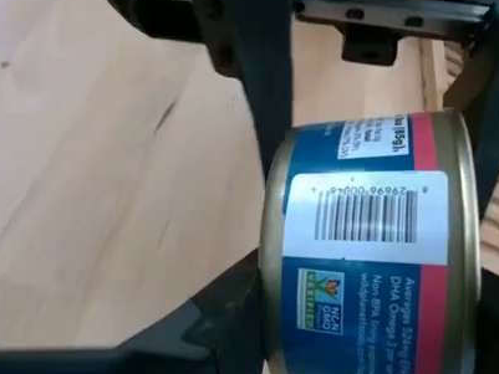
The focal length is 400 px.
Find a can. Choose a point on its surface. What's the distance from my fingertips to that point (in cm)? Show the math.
Where the fingertips would meet: pixel (344, 273), depth ≈ 10.9 cm
Can: pixel (370, 273), depth ≈ 7.6 cm
Ahead = object depth - fingertip depth = 7.6 - 10.9 = -3.3 cm
Right of the fingertips ≈ 0.2 cm
Down from the fingertips ≈ -0.5 cm
Distance = √(ahead² + right² + down²) = √((-3.3)² + 0.2² + (-0.5)²) = 3.3 cm
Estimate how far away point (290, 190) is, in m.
0.086
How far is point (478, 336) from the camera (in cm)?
7.5
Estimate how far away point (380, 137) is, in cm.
8.8
